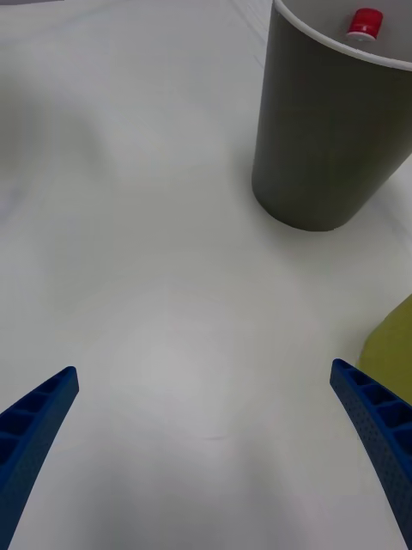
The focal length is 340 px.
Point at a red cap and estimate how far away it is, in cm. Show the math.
Position in the image: (368, 21)
Opposite edges: (352, 20), (380, 25)
Size in the image = √((380 − 352)² + (25 − 20)²) = 28 px
Actual size ≈ 3.0 cm
Distance = focal length × actual size / size in the image = 340 × 3.0 / 28 = 36.4 cm
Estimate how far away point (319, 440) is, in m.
0.325
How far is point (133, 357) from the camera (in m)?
0.348
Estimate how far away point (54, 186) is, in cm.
44.9
